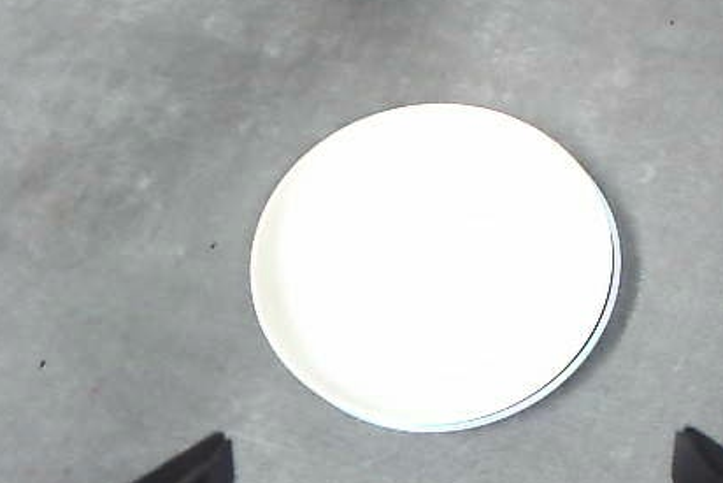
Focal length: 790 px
Question: Would you say the white plate at x=429, y=264 is less than 70 centimetres from the gripper's fingertips? Write 1 for yes and 0 for no.
Answer: 1

